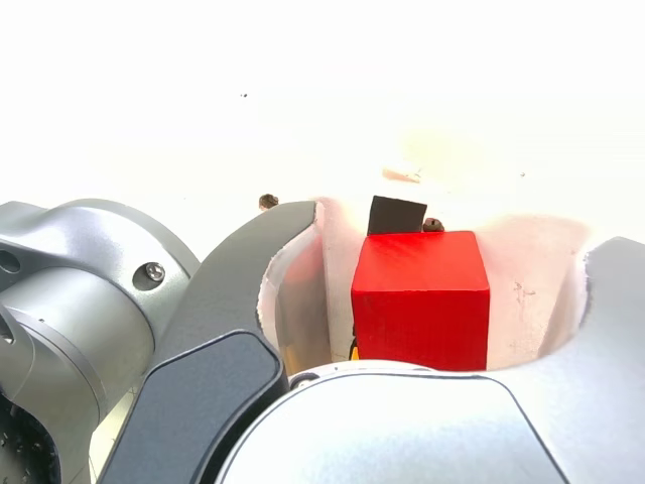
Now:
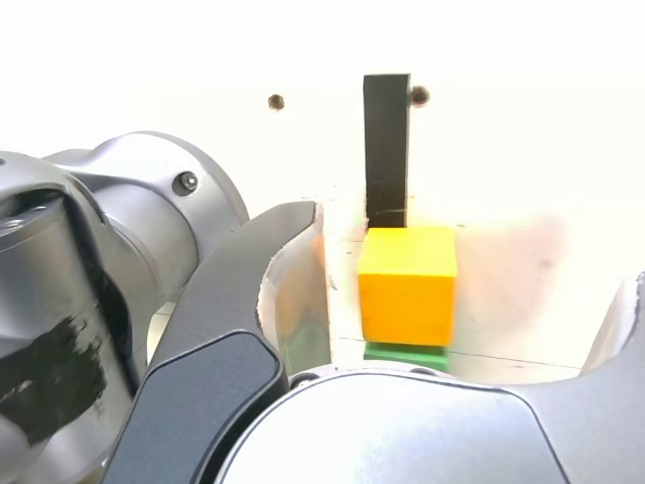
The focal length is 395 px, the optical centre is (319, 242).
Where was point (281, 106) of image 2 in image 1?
[276, 205]
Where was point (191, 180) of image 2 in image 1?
[158, 272]
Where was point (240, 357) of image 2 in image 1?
on the gripper
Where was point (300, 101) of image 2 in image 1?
hidden
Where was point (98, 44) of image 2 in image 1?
[58, 94]
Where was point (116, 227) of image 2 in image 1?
[52, 343]
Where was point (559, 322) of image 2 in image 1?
hidden
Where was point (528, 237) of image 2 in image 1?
hidden
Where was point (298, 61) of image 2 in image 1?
[305, 162]
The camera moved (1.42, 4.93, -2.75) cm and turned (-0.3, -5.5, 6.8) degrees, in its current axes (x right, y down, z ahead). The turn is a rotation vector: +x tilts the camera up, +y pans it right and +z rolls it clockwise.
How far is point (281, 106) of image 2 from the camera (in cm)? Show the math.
Match in image 1: (276, 205)
Lens distortion: small
With the camera's turn undone = (276, 205) rotated by (0.3, 5.5, -6.8) degrees = (310, 206)
Parallax in y = 206 − 106 = 100 px
Pixels from centre = 206 − 242 = -36 px
Depth = (focal length × move down − pixels from centre × move ahead) ÷ parallax = (395 × 4.93 − (-36) × (-2.75)) ÷ 100 = (1947.35 − 99) ÷ 100 = 1848.35 ÷ 100 = 18.5 cm
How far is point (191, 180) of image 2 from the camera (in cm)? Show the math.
Match in image 1: (158, 272)
Lens distortion: small
With the camera's turn undone = (158, 272) rotated by (0.3, 5.5, -6.8) degrees = (205, 285)
Parallax in y = 285 − 180 = 105 px
Pixels from centre = 285 − 242 = 43 px
Depth = (focal length × move down − pixels from centre × move ahead) ÷ parallax = (395 × 4.93 − 43 × (-2.75)) ÷ 105 = (1947.35 − (-118.25)) ÷ 105 = 2065.6 ÷ 105 = 19.7 cm
